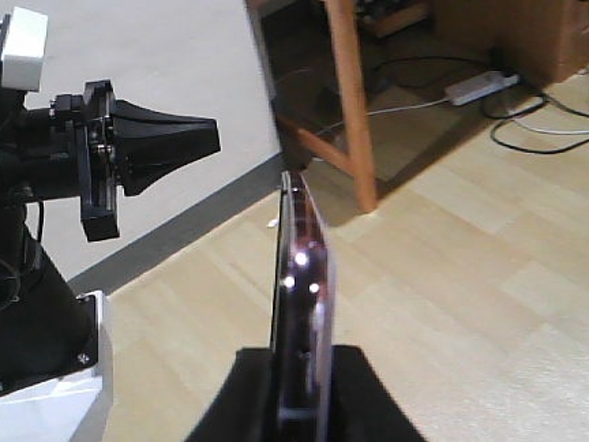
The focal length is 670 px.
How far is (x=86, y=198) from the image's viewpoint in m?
0.41

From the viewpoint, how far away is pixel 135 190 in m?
0.46

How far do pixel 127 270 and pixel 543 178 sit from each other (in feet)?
3.48

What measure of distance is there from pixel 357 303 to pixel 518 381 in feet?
1.24

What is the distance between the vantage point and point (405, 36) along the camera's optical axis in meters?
2.32

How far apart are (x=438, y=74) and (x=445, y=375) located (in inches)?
43.74

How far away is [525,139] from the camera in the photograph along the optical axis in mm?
1799

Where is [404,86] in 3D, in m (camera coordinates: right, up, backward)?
(0.342, 0.419, -2.108)

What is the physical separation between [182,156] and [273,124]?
51.24 inches

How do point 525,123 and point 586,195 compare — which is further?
point 525,123

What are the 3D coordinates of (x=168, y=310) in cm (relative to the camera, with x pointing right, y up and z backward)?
(-30.2, -21.4, -161.2)

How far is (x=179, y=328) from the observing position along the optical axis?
1.56m

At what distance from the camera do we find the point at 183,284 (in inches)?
65.45

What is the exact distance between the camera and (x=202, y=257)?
5.651 ft

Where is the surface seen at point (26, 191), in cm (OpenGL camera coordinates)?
(-17.2, 1.9, -43.5)

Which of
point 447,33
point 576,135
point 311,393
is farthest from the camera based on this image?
point 447,33

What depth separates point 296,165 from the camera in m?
1.89

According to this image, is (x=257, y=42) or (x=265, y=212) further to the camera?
(x=265, y=212)

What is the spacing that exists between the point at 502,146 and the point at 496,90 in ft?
0.84

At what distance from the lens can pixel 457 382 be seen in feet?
4.27

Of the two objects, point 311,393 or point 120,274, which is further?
point 120,274

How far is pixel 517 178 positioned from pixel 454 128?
0.28 meters

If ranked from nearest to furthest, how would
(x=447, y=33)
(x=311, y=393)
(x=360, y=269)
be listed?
(x=311, y=393) < (x=360, y=269) < (x=447, y=33)
